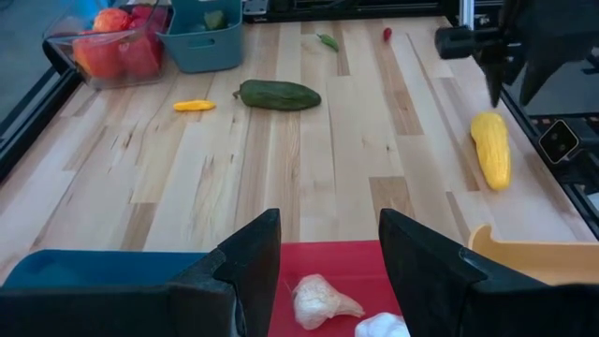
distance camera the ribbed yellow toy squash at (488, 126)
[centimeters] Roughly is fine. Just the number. 39
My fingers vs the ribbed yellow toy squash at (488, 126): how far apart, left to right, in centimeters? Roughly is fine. right: 23
